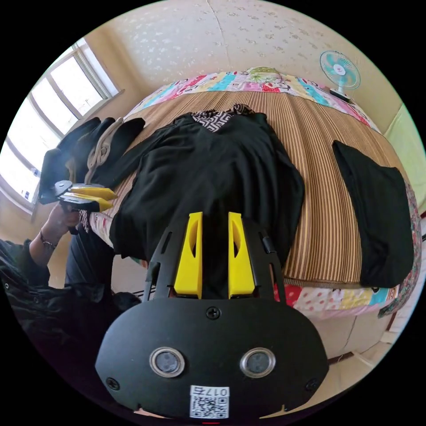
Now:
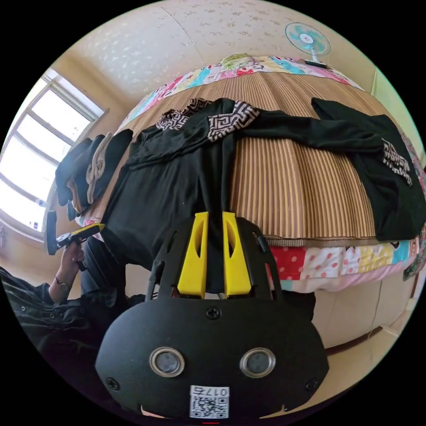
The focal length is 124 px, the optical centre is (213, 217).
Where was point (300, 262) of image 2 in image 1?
[295, 297]
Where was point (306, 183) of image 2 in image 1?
[315, 229]
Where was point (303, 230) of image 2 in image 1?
[303, 272]
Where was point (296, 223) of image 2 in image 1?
[300, 265]
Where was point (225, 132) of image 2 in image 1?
moved
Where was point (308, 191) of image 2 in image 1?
[315, 237]
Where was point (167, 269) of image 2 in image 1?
on the gripper
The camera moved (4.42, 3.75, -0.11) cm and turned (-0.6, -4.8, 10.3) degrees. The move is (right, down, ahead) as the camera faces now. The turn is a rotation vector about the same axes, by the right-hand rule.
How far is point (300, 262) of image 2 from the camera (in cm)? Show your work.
In image 1: (295, 297)
Lens distortion: too large to triangulate
Depth by eye ≈ 13.9 cm
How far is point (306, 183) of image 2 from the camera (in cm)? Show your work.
In image 1: (315, 229)
Lens distortion: too large to triangulate
Depth by eye ≈ 15.4 cm
